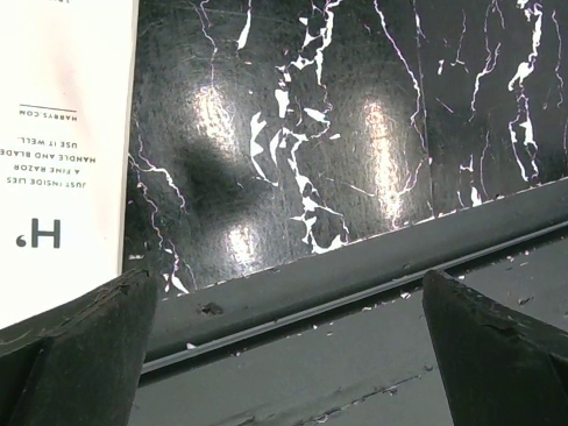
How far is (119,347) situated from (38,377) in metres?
0.04

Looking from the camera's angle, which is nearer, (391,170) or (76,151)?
(76,151)

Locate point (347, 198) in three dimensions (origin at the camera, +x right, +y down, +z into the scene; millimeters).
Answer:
(37, -8, 262)

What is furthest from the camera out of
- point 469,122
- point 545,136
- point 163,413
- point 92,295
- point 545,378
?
point 545,136

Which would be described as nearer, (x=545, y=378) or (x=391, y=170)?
(x=545, y=378)

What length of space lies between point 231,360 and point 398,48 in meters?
0.20

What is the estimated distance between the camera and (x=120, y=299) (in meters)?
0.12

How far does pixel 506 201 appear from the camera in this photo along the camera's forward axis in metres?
0.31

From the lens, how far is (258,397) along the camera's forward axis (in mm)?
267

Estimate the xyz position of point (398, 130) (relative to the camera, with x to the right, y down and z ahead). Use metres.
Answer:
(0.067, -0.048, 0.263)

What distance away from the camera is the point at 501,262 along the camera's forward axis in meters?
0.31

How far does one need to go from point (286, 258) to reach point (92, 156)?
0.387 ft

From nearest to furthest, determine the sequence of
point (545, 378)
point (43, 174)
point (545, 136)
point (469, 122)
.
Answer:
point (545, 378) → point (43, 174) → point (469, 122) → point (545, 136)

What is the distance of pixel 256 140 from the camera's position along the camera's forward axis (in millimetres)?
239

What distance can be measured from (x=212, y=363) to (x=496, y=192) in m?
0.21

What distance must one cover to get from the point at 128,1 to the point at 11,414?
154mm

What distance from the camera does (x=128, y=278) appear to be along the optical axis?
5.02 inches

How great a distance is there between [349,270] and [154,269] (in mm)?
116

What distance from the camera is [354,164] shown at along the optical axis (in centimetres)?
25.9

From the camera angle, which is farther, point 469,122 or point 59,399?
point 469,122

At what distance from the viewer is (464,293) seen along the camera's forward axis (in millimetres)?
117

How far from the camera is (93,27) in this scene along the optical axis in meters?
0.17

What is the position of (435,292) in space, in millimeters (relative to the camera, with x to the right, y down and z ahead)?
(46, 24, 136)
